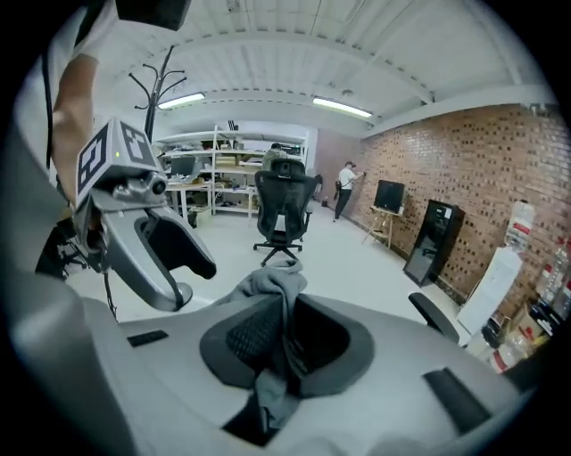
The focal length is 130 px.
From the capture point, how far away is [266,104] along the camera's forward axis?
257.7cm

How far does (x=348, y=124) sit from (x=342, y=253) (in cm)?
326.4

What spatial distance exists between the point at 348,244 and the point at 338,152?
4084 millimetres

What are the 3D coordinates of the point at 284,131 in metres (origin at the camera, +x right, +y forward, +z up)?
(-0.073, 5.041, 3.972)

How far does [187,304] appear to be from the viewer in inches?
32.42

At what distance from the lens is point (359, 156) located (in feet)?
11.001

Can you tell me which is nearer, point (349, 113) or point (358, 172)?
point (349, 113)

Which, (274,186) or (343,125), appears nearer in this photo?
(274,186)

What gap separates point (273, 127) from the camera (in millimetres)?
4940

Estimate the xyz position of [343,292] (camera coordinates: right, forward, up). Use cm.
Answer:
(56.9, 118.2, -66.4)

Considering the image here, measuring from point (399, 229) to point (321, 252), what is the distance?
5.191 ft

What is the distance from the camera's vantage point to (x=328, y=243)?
7.281 ft

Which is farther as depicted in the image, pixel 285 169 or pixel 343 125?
pixel 343 125

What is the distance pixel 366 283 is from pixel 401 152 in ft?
8.195

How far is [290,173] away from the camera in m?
1.003

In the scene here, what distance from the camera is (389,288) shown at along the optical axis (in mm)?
1228

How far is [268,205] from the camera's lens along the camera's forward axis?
1.237 metres
